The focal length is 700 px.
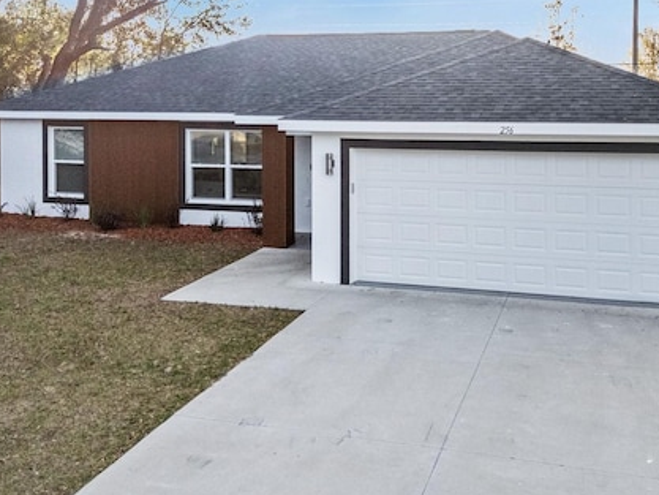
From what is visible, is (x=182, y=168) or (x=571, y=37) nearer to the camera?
(x=182, y=168)

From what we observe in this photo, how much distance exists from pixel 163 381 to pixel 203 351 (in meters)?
0.82

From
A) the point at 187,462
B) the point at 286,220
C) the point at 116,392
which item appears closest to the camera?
the point at 187,462

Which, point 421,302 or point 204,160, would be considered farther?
point 204,160

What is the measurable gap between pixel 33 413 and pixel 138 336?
1978 mm

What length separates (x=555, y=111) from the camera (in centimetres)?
855

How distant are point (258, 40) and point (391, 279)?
1226cm

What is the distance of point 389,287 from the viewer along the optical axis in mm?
9580

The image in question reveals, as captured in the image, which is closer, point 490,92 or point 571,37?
point 490,92

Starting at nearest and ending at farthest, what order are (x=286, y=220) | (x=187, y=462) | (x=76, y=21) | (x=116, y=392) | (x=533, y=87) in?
(x=187, y=462) < (x=116, y=392) < (x=533, y=87) < (x=286, y=220) < (x=76, y=21)

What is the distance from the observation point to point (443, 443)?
5.06 meters

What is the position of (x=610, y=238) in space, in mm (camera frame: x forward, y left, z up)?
(8551, -3501, 114)

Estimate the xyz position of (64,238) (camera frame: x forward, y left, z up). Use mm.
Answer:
(13762, 5014, 199)

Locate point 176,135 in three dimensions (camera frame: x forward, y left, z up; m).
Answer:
(14.36, 3.09, 2.28)

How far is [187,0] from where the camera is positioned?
1066 inches

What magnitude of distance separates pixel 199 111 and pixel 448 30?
7.85 metres

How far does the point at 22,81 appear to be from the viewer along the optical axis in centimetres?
2748

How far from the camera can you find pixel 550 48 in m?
11.0

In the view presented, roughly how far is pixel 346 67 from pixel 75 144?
6.20 meters

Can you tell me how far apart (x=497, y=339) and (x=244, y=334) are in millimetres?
2694

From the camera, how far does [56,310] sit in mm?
8861

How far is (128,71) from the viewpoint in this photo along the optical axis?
17.7m

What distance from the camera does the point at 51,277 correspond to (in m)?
10.6
